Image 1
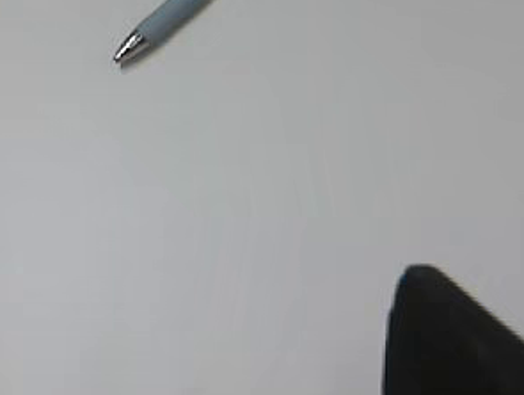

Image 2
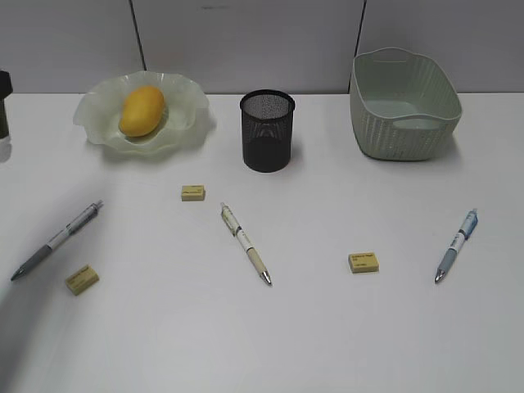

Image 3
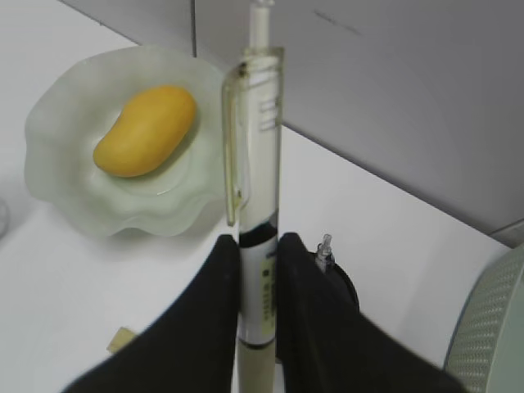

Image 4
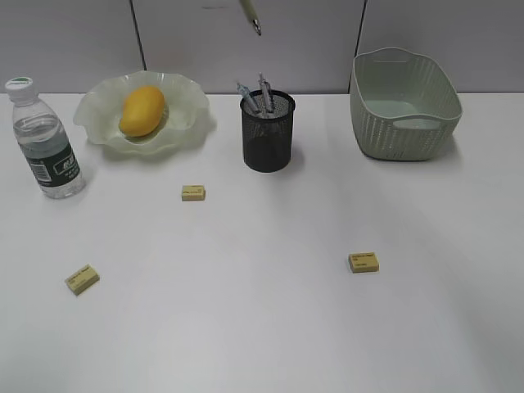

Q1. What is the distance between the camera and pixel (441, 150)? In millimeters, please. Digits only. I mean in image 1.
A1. 357

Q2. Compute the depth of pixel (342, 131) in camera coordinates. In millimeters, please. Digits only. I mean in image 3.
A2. 444

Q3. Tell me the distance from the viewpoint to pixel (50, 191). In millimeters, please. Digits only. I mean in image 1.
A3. 349

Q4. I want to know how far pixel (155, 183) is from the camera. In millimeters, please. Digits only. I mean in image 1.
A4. 350

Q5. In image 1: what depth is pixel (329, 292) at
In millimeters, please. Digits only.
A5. 333

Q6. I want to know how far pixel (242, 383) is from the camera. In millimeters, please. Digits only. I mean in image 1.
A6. 319

